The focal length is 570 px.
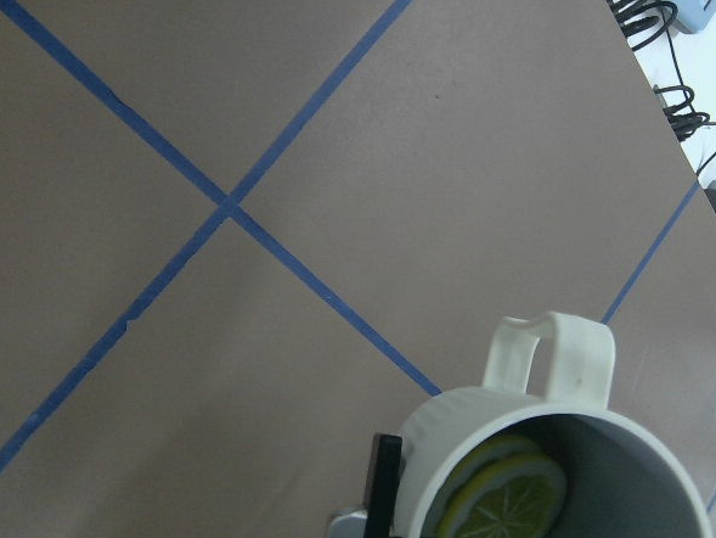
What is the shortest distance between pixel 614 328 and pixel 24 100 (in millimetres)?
592

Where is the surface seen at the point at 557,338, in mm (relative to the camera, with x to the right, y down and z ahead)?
(79, 28, 224)

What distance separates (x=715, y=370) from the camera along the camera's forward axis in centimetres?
74.8

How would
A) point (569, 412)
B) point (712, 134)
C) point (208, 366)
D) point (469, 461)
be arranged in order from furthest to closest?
1. point (712, 134)
2. point (208, 366)
3. point (469, 461)
4. point (569, 412)

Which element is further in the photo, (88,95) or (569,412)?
(88,95)

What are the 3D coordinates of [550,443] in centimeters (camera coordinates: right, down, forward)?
(8.6, 7.8, 25.1)

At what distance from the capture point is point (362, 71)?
0.437 meters

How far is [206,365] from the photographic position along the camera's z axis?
0.413 meters

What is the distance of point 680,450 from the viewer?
2.408 feet

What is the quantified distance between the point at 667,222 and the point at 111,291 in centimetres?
59.3

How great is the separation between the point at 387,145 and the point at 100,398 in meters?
0.281

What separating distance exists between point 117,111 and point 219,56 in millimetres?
77

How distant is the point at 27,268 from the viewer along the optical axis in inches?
13.77

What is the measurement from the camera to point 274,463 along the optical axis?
45.1 centimetres

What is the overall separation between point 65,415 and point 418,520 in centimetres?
28.4

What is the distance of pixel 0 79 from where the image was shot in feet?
1.079

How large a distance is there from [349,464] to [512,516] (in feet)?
0.838

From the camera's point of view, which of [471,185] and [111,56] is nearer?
[111,56]

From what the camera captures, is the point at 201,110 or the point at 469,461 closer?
the point at 469,461

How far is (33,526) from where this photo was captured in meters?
0.373

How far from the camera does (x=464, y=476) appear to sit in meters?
0.236

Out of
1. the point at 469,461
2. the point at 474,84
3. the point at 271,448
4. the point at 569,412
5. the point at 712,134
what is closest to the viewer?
the point at 569,412

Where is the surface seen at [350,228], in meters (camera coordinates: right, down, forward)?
(-0.006, -0.033, 0.452)
